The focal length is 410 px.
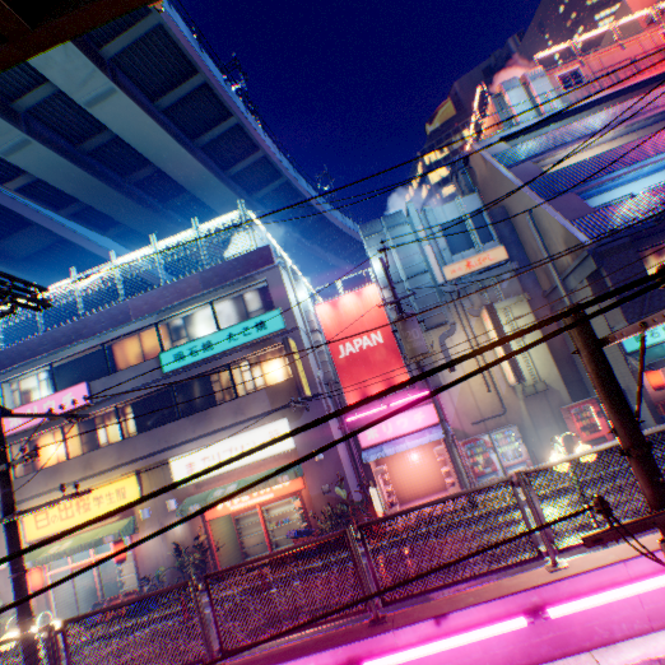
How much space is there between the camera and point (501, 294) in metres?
17.6

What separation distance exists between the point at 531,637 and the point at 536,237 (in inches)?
662

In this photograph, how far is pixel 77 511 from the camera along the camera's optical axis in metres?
17.9

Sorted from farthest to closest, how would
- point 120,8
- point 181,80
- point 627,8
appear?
point 627,8, point 181,80, point 120,8

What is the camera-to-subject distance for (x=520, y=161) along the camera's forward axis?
2028 cm

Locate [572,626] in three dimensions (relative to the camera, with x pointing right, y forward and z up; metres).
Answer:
(2.94, 4.59, -3.59)

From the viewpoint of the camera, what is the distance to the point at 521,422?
16.4 meters

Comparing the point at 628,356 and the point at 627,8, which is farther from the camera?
the point at 627,8

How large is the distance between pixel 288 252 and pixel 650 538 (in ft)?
127

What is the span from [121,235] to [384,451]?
28604 millimetres

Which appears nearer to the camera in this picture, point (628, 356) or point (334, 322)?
point (628, 356)

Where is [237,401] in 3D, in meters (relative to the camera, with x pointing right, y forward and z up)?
(-3.94, 17.31, -2.98)

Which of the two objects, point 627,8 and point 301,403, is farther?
point 627,8

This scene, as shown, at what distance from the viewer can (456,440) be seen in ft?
55.1

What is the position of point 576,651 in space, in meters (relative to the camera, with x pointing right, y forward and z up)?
(2.96, 4.52, -3.87)

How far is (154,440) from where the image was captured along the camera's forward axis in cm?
1773

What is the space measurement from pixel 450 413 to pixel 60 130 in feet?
84.2

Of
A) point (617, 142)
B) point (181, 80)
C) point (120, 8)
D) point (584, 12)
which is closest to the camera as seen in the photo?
point (120, 8)

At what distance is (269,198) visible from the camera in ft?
116

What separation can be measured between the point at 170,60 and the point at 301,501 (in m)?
22.9

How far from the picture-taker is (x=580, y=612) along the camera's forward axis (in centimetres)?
460

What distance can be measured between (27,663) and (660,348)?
750 inches

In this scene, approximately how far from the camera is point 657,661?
3934 millimetres
